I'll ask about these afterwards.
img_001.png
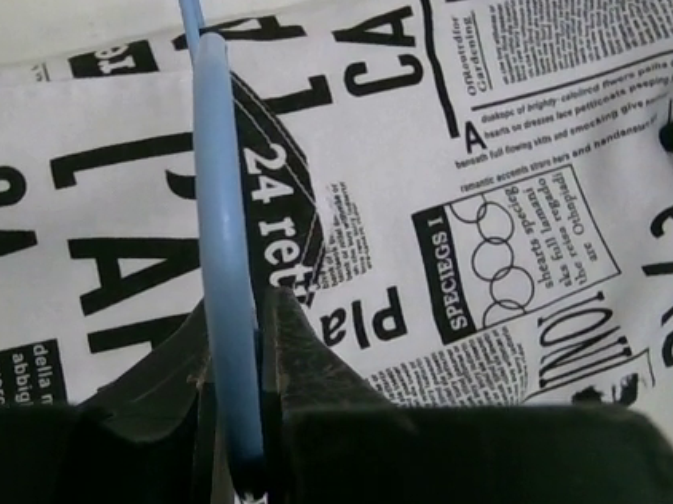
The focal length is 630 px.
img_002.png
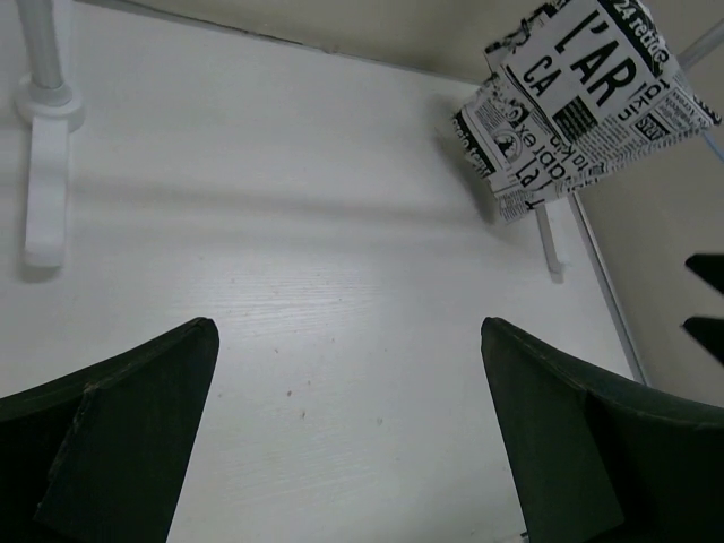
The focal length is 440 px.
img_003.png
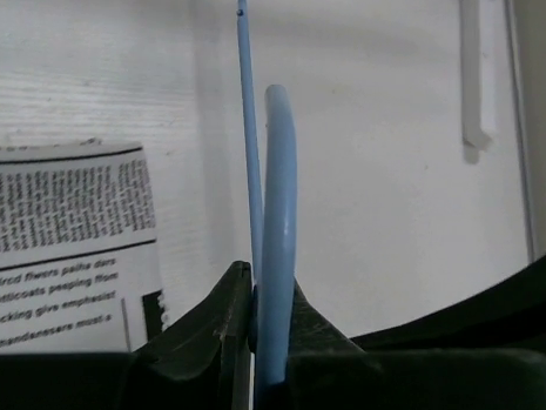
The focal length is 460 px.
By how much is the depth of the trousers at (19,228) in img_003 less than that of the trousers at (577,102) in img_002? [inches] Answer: 12.7 inches
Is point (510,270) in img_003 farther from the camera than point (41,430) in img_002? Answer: Yes
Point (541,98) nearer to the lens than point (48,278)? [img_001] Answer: No
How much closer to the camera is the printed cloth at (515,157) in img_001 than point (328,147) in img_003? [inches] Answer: 2.7 inches
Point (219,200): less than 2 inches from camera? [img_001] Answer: No
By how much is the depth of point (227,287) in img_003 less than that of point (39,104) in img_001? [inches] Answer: 4.6 inches
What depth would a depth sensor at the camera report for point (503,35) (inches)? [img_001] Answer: 11.1 inches
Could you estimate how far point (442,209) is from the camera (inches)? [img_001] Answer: 10.3 inches
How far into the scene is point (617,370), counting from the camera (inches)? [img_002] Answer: 27.5 inches
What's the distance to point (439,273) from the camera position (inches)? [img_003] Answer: 16.6 inches
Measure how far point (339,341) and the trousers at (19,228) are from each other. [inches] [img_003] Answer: 7.2 inches
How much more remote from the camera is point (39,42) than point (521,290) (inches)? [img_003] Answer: 3.1 inches
